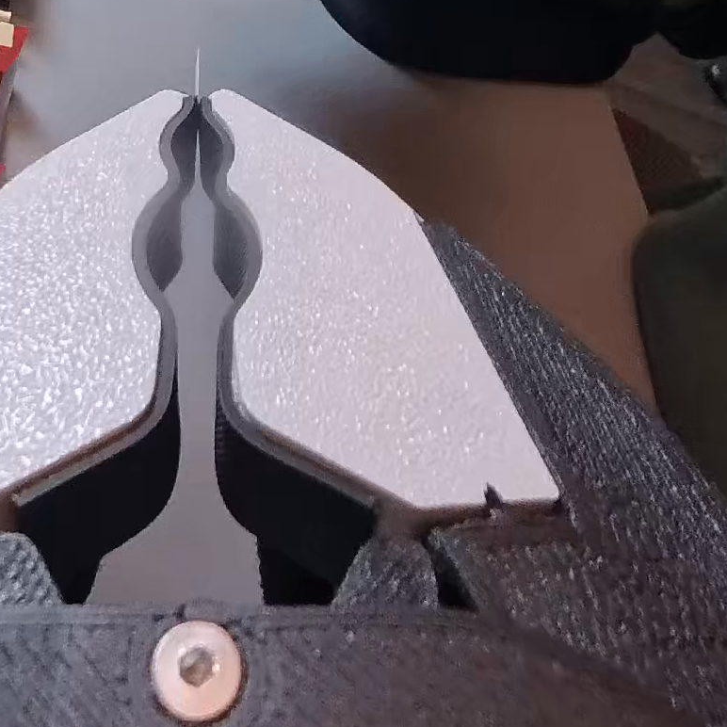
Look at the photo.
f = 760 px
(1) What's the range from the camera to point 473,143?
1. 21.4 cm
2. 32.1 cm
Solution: 2
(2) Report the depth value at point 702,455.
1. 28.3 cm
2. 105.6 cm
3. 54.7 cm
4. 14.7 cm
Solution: 1
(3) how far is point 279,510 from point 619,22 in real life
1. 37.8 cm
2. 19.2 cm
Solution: 1
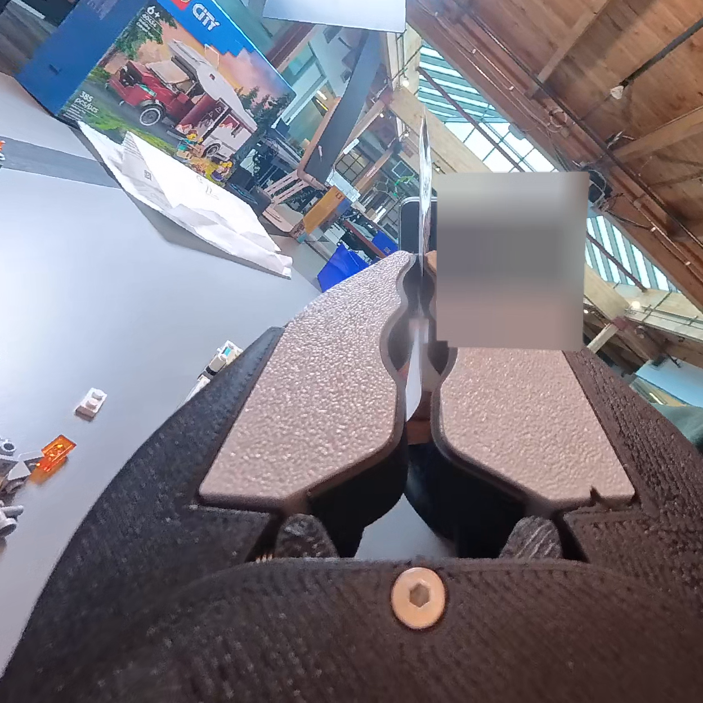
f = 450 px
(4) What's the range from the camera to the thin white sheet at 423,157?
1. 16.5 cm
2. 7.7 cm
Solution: 1
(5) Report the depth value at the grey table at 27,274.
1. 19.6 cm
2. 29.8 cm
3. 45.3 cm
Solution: 2
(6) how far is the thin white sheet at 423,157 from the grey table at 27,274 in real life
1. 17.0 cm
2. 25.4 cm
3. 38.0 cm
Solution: 2
